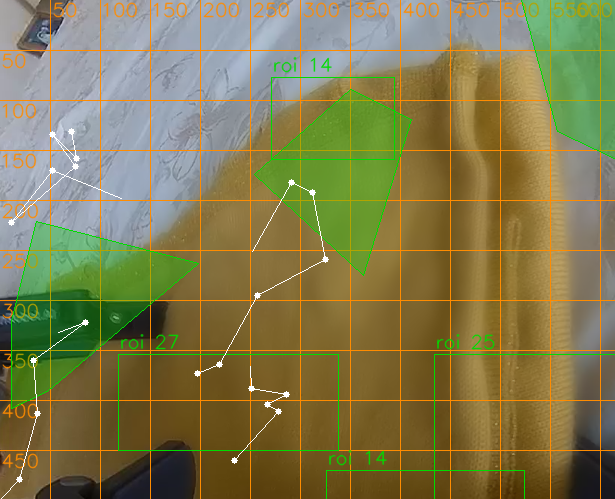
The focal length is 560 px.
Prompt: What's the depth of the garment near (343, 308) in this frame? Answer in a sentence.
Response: Relative to the camera, the garment near (343, 308) sits at a depth of 16.2 centimetres.

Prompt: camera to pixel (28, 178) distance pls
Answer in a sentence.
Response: The camera sees pixel (28, 178) at a depth of 69.1 centimetres.

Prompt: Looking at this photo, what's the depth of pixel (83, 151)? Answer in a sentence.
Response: From the lens, pixel (83, 151) is about 49.4 centimetres away.

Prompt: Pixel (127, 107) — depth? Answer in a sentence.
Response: The depth at pixel (127, 107) is 43.8 centimetres.

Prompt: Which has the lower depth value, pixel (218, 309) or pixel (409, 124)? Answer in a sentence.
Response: Comparing pixel (218, 309) and pixel (409, 124), the smaller distance from the camera belongs to pixel (409, 124).

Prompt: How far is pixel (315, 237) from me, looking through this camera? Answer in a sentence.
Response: From the viewpoint of this photo, pixel (315, 237) is 18.5 centimetres away.

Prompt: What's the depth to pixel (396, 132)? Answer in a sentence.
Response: The z-distance from the camera to pixel (396, 132) is 17.6 centimetres.

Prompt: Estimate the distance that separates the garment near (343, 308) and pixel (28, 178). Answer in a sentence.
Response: The distance separating the garment near (343, 308) and pixel (28, 178) is roughly 66.8 centimetres.

